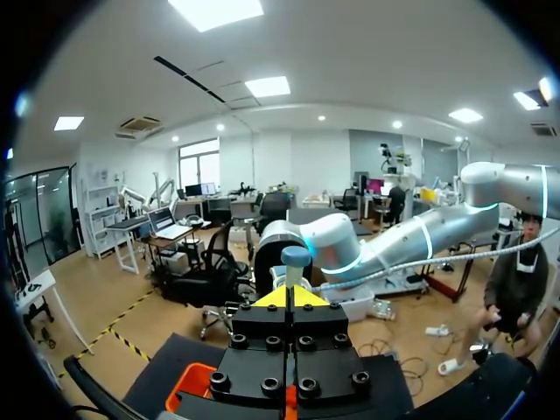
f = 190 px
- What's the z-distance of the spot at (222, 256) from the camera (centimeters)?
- It's roughly 136 cm from the lens.
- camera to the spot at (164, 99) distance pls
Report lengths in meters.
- It's roughly 1.91 m from the lens.
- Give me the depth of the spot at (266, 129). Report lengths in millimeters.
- 4500 mm.
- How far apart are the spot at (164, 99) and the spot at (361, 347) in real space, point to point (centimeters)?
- About 384 cm apart.
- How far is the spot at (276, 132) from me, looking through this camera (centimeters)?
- Estimated at 454 cm.
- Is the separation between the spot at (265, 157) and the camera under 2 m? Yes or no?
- no
